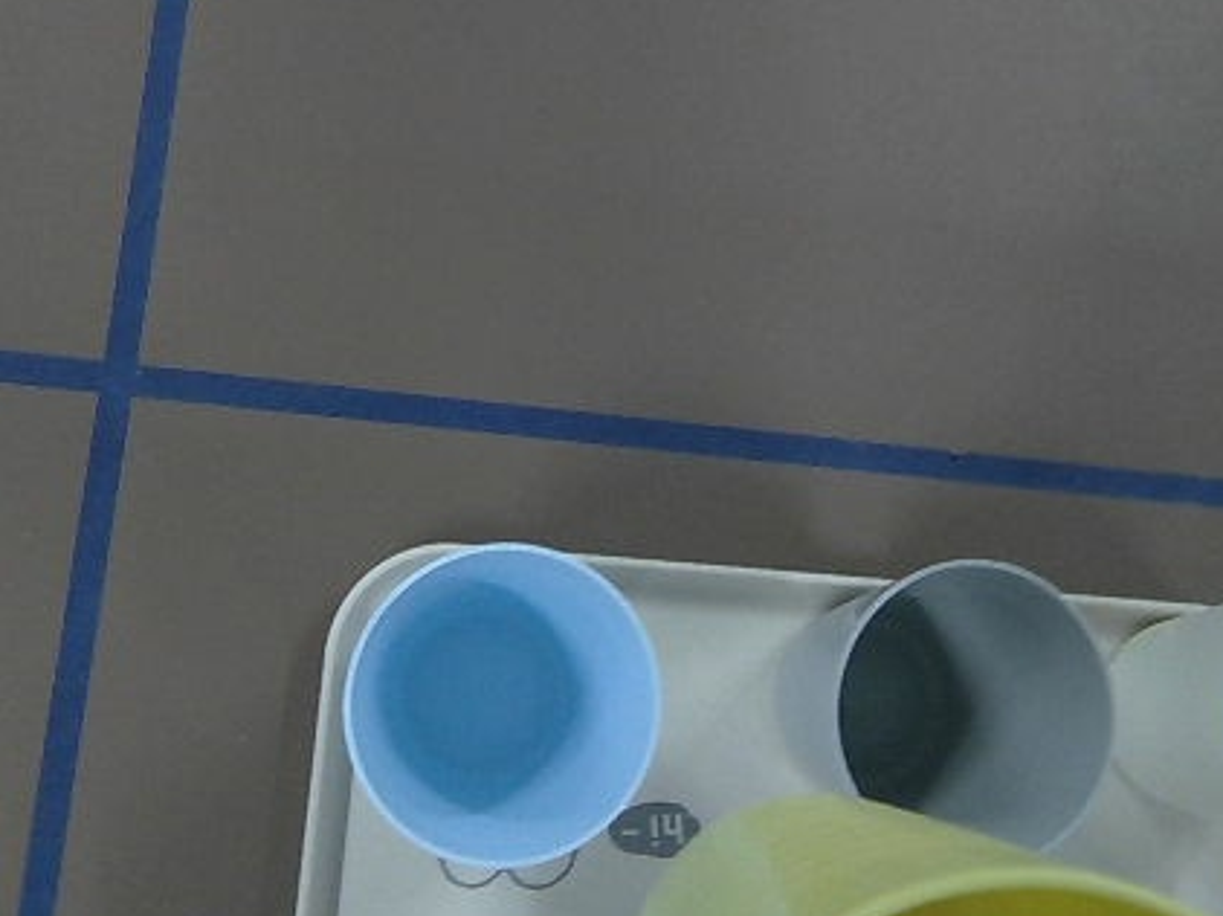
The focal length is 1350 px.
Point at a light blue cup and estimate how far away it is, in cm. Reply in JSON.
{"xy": [505, 697], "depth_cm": 40.5}
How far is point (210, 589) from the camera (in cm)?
40.2
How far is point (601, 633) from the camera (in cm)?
35.8
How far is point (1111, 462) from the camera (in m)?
0.45
